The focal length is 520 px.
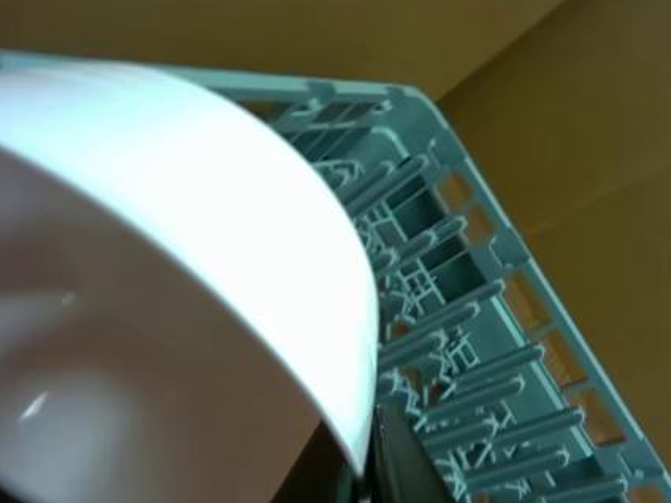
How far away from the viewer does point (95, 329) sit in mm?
160

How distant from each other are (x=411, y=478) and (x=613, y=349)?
586mm

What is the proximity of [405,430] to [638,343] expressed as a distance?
22.39 inches

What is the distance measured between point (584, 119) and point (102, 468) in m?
0.565

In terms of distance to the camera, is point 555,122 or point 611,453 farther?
point 555,122

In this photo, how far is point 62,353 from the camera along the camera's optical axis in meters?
0.157

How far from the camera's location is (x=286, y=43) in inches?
14.50

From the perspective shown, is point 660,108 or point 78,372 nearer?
point 78,372

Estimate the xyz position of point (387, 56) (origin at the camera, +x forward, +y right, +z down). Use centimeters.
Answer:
(45.5, 4.7, -17.5)

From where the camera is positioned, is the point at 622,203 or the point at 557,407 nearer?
the point at 557,407

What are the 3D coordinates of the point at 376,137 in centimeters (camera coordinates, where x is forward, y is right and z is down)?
(41.0, 3.4, -9.2)

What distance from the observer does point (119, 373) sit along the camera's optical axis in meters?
0.162

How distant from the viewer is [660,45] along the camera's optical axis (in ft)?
1.638

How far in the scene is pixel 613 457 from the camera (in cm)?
38.5

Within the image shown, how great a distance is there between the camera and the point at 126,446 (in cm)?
15.6

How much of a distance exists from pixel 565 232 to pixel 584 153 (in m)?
0.092

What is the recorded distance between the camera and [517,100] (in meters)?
0.586
